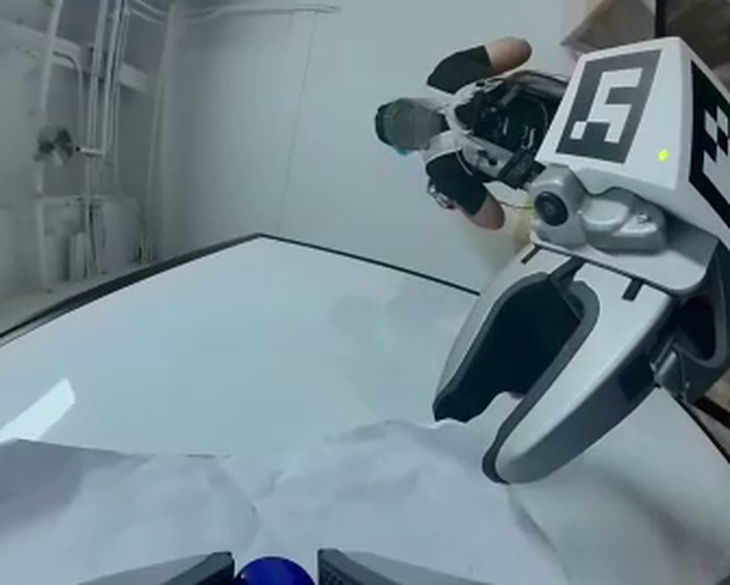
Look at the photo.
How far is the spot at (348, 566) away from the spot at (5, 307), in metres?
About 1.763 metres apart.

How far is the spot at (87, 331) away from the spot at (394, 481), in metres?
About 0.237 metres apart.

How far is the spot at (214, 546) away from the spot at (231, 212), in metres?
About 2.301 metres apart.

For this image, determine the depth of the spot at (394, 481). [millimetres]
It's 143 millimetres away.

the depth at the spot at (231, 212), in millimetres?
Roughly 2138 millimetres from the viewpoint.

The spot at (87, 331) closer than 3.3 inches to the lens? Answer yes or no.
No

